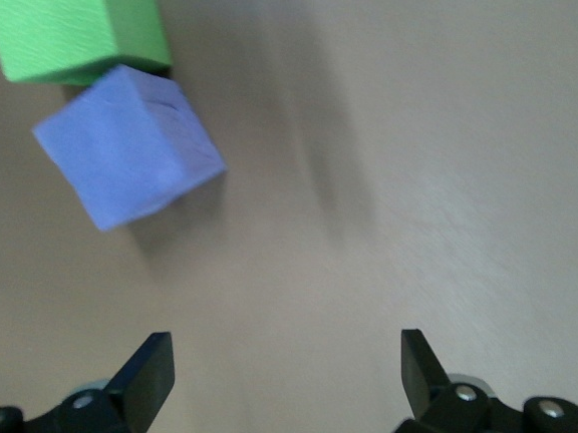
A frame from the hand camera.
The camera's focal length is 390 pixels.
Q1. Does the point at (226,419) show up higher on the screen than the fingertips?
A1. no

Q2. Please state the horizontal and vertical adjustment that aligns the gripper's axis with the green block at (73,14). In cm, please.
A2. 10.2 to the left, 14.1 up

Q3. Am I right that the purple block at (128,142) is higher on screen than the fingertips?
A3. yes

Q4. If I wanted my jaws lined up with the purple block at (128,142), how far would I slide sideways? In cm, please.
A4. 8.0 to the left

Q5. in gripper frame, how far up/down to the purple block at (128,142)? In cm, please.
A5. 8.1 up

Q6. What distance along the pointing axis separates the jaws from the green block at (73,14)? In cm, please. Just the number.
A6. 3.5

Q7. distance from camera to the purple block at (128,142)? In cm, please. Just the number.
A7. 19.0

